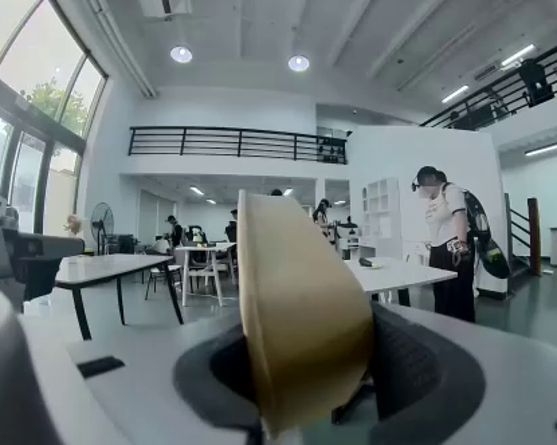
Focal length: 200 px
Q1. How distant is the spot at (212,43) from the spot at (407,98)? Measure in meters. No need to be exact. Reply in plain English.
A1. Roughly 6.3 m.

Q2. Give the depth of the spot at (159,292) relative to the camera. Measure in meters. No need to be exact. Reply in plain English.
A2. 2.8 m.

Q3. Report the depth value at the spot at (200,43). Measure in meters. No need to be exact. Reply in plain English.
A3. It's about 4.2 m away.

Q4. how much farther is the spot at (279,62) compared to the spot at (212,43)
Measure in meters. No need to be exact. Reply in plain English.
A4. Around 0.8 m deeper.

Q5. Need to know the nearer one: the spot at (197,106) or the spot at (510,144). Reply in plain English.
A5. It's the spot at (510,144).

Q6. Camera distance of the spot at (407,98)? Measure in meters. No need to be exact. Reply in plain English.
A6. It's roughly 5.3 m from the lens.

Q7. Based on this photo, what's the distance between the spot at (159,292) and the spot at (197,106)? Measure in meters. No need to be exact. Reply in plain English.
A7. ~4.5 m

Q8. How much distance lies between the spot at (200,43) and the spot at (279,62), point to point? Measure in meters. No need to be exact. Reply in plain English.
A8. Around 2.3 m.

